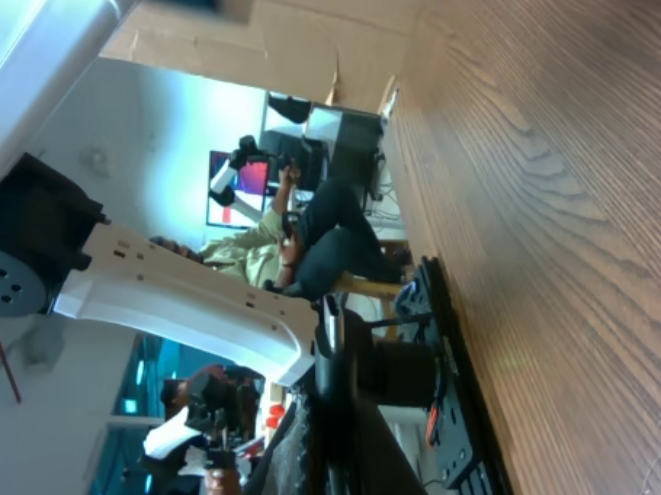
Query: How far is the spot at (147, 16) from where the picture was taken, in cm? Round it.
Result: 77 cm
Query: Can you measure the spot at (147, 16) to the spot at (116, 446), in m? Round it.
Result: 4.28 m
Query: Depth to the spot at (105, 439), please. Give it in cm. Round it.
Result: 414 cm
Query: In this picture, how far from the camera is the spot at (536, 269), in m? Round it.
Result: 0.36 m
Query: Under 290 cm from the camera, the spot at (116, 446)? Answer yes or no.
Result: no
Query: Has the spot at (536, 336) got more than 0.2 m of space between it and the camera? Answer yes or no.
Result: yes
